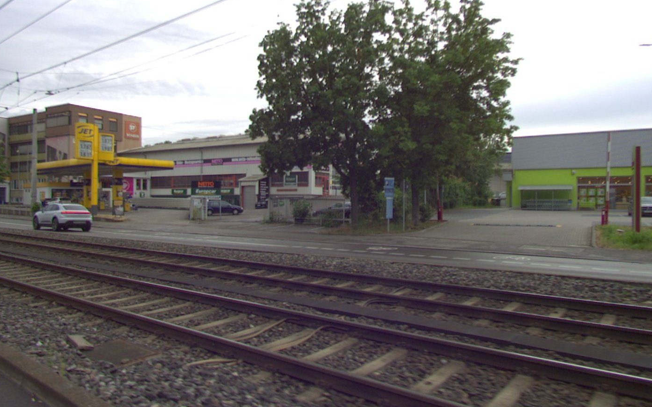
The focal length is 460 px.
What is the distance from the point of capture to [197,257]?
44.7 feet

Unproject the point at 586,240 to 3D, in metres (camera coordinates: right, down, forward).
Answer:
(10.21, 1.39, 18.75)

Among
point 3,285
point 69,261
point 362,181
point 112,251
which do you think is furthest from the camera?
point 362,181

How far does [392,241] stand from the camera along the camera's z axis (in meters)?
20.1

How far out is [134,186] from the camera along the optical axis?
75.3 m

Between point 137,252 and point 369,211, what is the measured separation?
19.9 metres

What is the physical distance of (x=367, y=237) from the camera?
2202 centimetres

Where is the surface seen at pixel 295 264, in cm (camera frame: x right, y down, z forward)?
(-76, 147, 1152)

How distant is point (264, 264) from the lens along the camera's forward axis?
12.2 m

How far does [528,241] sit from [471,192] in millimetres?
47918

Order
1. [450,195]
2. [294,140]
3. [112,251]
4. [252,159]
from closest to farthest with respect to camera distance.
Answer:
1. [112,251]
2. [294,140]
3. [450,195]
4. [252,159]

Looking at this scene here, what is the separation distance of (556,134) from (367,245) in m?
37.5

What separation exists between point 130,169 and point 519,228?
122ft

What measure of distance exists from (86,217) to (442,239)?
19.0 meters

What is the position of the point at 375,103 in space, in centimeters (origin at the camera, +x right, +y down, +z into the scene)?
(239, -472, 2261)

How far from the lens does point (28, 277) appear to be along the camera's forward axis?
35.4ft

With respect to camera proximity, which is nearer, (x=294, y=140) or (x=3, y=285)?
(x=3, y=285)

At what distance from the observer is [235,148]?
68.7 m

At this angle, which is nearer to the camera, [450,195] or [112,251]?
[112,251]

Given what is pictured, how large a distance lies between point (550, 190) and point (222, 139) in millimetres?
51519

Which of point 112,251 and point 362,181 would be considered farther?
point 362,181

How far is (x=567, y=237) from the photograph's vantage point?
19468 millimetres

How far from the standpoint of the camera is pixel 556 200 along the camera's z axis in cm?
4776
